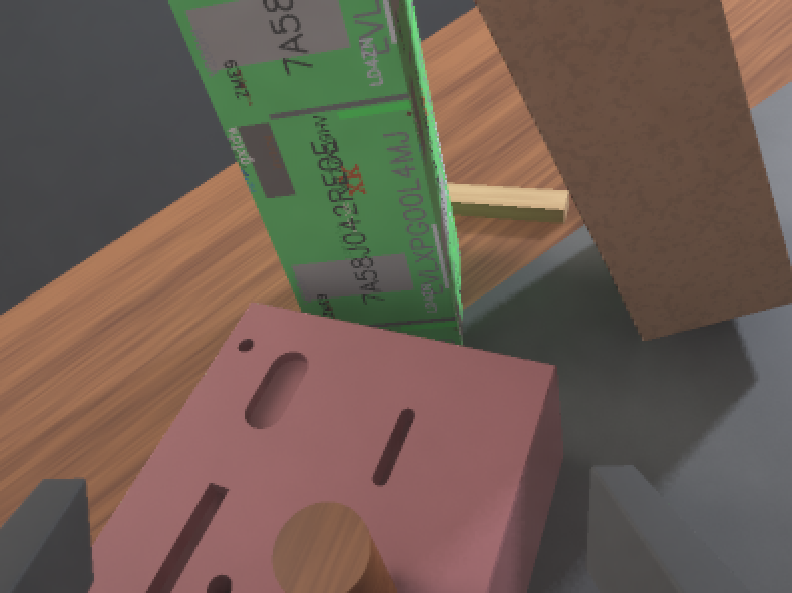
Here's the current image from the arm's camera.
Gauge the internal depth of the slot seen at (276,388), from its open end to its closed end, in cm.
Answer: about 0.4cm
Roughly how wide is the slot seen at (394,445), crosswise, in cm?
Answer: about 0.4cm
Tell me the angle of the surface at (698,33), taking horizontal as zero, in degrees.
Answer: about 90°
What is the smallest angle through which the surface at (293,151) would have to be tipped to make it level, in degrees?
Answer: about 90°
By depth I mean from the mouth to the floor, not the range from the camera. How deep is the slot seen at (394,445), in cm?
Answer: about 0.6cm
